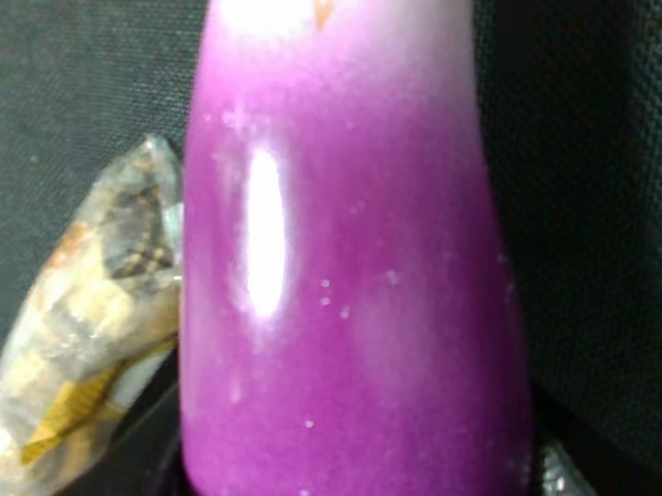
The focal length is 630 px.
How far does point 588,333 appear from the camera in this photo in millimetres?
134

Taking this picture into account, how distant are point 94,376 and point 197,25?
3.62 inches

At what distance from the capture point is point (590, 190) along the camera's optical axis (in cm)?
12.6

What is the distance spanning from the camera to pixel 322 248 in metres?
0.07

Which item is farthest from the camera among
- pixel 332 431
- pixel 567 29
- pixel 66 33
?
pixel 66 33

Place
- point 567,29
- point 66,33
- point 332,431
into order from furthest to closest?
1. point 66,33
2. point 567,29
3. point 332,431

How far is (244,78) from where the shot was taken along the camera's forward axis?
76 millimetres

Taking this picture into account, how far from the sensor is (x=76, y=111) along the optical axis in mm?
183

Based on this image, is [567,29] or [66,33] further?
[66,33]

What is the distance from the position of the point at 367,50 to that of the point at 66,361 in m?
0.12

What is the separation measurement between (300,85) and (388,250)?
0.02 metres

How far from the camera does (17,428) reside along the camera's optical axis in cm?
17.0

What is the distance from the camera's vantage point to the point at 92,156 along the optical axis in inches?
7.30

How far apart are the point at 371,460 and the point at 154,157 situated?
4.62 inches

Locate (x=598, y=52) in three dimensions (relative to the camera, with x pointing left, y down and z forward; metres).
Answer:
(-0.050, -0.037, 0.120)

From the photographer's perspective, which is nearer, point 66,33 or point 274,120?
point 274,120

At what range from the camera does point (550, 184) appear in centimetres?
12.9

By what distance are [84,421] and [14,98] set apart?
0.10 metres

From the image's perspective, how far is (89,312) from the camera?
5.94 inches

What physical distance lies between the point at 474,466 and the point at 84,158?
6.00 inches

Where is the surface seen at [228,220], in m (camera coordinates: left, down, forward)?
(0.013, -0.003, 0.076)

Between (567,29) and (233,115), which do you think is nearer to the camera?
(233,115)

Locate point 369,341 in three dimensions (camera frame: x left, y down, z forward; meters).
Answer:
(-0.004, 0.011, 0.072)
